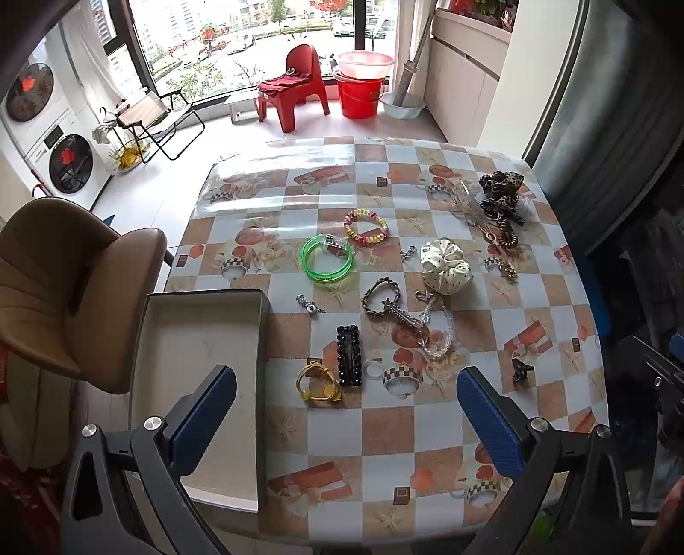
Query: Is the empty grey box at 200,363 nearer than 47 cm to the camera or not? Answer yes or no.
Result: Yes.
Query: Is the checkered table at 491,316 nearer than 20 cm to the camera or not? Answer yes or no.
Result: No.
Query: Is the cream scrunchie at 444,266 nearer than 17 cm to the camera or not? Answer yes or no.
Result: No.
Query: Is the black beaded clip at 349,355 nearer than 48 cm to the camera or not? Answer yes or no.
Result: Yes.
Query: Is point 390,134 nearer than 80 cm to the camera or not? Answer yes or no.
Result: No.
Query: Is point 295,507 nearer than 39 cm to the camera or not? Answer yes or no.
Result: Yes.
